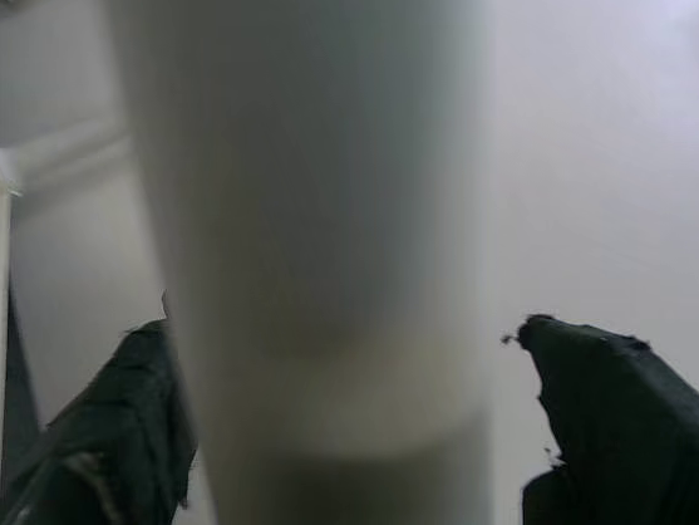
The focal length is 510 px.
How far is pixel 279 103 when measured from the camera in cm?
6.5

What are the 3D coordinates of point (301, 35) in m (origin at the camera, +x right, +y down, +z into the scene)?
(-0.006, -0.028, 0.064)

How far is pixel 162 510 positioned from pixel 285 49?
6.2 centimetres

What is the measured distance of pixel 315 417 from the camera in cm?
6.5

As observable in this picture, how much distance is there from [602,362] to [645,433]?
12 mm

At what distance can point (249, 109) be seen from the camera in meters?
0.065

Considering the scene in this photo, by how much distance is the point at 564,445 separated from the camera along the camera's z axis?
84 millimetres

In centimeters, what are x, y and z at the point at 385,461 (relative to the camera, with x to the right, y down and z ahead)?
(0.5, 2.6, 6.8)

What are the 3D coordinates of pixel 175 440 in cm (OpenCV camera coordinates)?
(-2.4, 2.4, 7.0)

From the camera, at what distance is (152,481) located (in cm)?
6.6

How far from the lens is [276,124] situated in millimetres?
65

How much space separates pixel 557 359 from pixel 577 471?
0.018m

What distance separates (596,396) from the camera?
7.7 centimetres

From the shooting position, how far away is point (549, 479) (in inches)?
3.30

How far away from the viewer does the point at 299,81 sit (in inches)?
2.54
